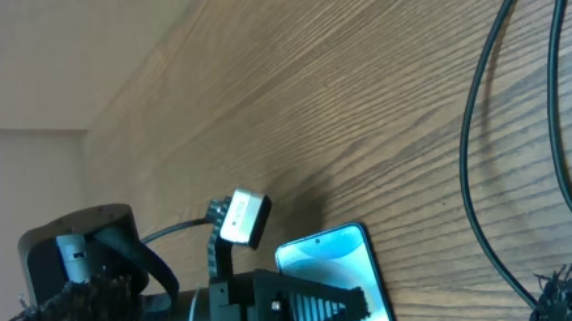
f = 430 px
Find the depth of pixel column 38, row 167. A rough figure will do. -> 99cm
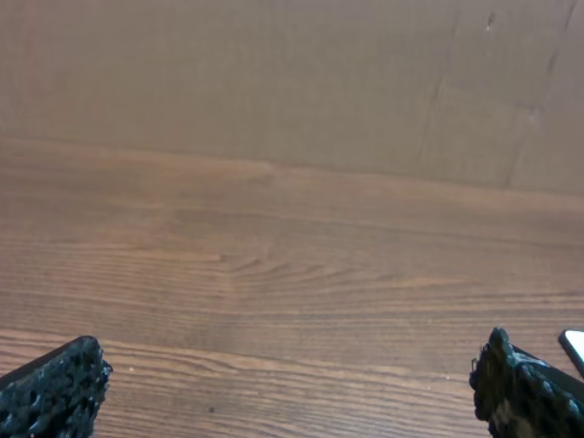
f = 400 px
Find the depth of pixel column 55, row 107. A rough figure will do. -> 60cm
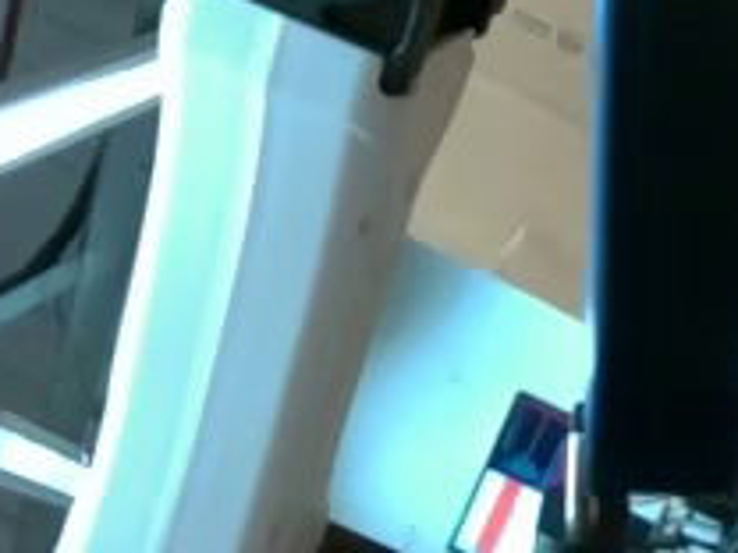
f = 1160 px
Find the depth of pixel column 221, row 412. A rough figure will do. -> 29cm
